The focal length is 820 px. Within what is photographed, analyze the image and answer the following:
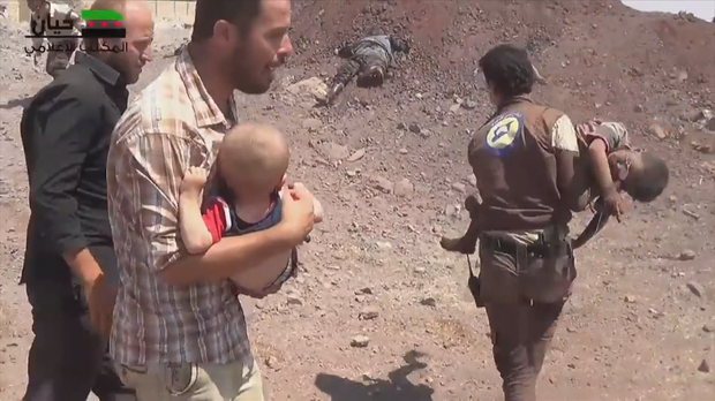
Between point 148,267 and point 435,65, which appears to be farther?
point 435,65

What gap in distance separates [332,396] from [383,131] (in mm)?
4436

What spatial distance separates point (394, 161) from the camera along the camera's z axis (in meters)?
7.93

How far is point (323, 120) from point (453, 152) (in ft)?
4.85

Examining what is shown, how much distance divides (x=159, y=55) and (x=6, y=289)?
712 centimetres

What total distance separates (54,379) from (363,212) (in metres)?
4.43

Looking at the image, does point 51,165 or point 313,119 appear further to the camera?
point 313,119

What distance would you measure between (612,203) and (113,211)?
6.95 ft

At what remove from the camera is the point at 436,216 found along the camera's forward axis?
23.3 ft

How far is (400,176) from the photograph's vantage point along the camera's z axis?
7.71 m

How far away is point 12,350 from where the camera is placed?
15.1 ft

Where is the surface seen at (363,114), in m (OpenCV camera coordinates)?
(0.07, -0.92, 8.80)

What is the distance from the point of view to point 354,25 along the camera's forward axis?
414 inches

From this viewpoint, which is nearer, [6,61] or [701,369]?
[701,369]

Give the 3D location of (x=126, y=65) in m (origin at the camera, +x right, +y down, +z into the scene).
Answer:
(-0.76, -0.45, 2.72)

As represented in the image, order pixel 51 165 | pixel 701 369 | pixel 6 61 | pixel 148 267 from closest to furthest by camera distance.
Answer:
pixel 148 267, pixel 51 165, pixel 701 369, pixel 6 61

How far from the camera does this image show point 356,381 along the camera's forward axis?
4594 mm

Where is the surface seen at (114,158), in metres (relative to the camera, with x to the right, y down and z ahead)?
(-0.52, -0.09, 1.76)

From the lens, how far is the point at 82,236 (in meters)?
2.46

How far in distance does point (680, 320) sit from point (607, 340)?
0.66 meters

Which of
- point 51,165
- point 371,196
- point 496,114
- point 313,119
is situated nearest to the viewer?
point 51,165

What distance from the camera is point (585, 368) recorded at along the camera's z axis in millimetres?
4879

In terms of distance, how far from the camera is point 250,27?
1.74 meters
